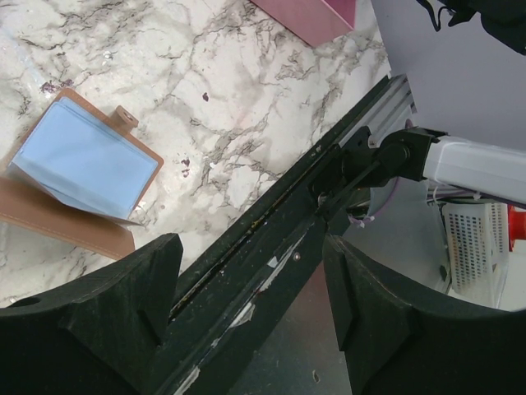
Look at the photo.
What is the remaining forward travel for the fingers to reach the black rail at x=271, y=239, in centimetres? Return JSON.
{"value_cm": 16}
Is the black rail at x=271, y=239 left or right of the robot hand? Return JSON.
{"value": "right"}
